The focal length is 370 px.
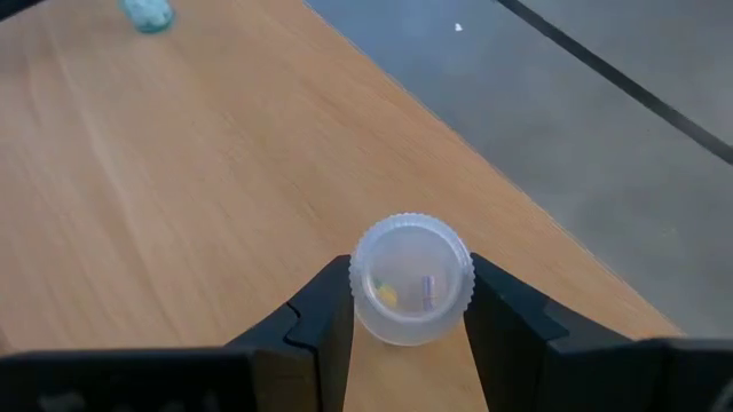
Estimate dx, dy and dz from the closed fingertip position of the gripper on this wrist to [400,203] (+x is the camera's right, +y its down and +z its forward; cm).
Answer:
(0.0, -2.0, 5.3)

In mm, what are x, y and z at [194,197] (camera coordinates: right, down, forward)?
(-78, -4, 159)

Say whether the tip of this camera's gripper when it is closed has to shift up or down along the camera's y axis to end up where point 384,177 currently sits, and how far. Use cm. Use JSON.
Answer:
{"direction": "up", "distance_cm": 3.1}

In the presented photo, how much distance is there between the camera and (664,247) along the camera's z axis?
94.1cm

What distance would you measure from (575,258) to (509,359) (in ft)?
0.337

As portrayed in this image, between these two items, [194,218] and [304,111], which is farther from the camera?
[304,111]

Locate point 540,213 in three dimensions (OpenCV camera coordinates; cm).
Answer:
(7.3, 0.3, 16.4)

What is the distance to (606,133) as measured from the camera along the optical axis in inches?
41.77

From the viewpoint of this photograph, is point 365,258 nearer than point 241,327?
Yes

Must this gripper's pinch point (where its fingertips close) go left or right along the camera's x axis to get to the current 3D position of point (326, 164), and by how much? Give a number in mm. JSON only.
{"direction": "left", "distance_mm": 32}

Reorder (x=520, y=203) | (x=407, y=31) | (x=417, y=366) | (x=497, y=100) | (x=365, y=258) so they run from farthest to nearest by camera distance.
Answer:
(x=407, y=31)
(x=497, y=100)
(x=520, y=203)
(x=417, y=366)
(x=365, y=258)

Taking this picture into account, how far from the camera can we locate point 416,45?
3.746 ft

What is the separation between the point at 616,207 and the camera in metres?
0.977

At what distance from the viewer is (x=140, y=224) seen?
154 millimetres

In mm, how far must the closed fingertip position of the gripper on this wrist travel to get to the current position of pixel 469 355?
55

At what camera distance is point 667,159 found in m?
1.038

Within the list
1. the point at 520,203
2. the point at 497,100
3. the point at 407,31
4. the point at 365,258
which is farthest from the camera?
the point at 407,31

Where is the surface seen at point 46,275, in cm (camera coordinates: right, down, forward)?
(-12.9, 2.7, 14.4)

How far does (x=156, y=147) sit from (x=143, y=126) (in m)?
0.013

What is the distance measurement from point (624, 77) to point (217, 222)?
54.58 inches

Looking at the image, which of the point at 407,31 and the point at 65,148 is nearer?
the point at 65,148

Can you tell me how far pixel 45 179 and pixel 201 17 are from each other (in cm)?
10.8

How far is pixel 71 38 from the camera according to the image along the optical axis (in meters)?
0.187

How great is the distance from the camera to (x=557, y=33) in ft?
4.019

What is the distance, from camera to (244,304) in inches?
5.66

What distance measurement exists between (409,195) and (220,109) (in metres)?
0.098

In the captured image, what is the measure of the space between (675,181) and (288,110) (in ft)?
3.954
